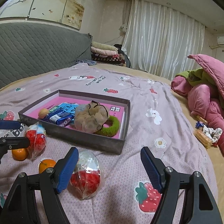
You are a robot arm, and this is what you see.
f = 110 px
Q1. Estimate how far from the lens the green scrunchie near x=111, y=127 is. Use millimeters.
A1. Maybe 229 mm.

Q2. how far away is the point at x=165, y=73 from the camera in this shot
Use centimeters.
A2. Looks like 244.2 cm.

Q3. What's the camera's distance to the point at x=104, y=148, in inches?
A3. The depth is 7.9 in.

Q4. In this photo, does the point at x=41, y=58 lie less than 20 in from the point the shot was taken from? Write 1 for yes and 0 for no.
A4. 0

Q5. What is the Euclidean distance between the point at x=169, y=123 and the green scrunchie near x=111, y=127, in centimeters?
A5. I'd say 23.1 cm.

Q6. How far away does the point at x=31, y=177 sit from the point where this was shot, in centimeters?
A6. The camera is 5.5 cm from the point at x=31, y=177.

